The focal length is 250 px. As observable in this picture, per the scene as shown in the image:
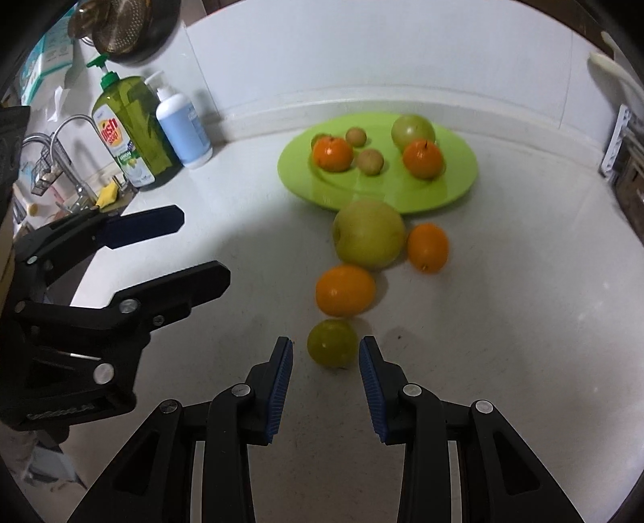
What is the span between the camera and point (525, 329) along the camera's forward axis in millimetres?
130

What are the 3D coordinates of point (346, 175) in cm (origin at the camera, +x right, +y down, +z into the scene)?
(2.1, -10.4, 23.9)

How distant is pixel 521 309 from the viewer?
0.454 feet

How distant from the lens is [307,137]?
0.919 feet

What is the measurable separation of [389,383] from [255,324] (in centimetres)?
11.5

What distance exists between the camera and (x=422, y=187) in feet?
0.676

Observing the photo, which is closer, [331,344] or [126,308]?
[126,308]

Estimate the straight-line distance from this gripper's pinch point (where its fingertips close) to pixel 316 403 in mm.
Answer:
40

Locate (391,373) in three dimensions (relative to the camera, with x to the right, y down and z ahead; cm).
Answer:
(2.5, 3.7, 8.7)

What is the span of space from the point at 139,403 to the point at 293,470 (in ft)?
0.463

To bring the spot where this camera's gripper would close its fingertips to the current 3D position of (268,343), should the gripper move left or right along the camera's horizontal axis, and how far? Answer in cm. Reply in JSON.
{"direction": "left", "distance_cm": 4.0}

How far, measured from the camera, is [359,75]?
0.259 m

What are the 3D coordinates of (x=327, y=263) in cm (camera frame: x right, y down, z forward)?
(0.2, -1.0, 18.9)

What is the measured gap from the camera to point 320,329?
13.7 centimetres

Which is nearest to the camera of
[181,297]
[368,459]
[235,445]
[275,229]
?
[235,445]

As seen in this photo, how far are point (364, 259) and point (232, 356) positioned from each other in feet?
0.366

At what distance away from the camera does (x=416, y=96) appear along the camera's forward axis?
263 millimetres

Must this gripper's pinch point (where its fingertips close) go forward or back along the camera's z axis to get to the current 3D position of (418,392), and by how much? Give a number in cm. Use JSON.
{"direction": "back", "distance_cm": 5.5}

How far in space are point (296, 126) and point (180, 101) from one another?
18.9 centimetres

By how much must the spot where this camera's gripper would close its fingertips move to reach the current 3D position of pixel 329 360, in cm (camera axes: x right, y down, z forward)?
(0.1, 1.0, 0.4)

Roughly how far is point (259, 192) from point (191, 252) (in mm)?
99

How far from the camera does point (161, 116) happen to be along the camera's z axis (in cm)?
25.0

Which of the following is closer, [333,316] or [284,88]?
[333,316]

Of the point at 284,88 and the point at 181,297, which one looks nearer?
the point at 181,297

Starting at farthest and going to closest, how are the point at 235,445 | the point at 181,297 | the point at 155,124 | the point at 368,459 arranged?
1. the point at 155,124
2. the point at 368,459
3. the point at 181,297
4. the point at 235,445

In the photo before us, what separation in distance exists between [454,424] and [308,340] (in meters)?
0.094

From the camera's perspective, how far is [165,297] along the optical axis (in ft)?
0.265
